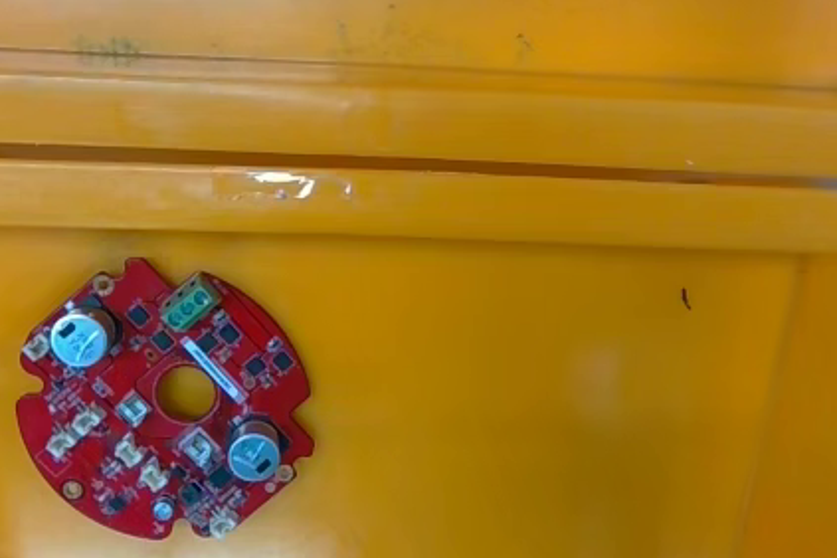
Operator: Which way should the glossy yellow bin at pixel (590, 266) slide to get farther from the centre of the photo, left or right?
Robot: right
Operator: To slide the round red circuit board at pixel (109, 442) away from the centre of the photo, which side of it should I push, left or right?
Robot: right
